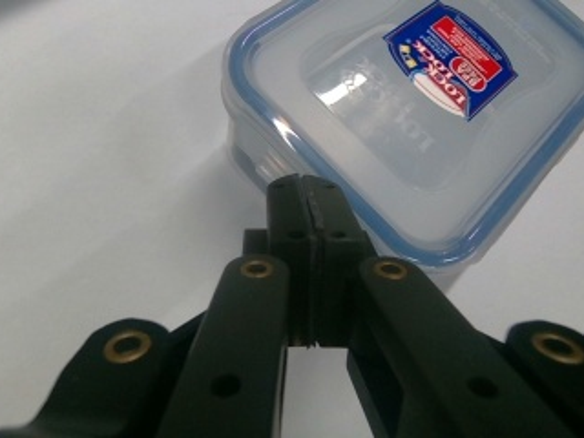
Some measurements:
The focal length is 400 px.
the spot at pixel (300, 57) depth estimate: 11.4 cm
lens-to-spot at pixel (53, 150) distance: 13.8 cm
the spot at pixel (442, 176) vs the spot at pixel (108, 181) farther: the spot at pixel (108, 181)
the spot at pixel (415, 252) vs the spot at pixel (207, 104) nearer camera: the spot at pixel (415, 252)
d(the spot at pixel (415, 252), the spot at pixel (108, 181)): 10.7 cm
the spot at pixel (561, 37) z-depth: 14.4 cm
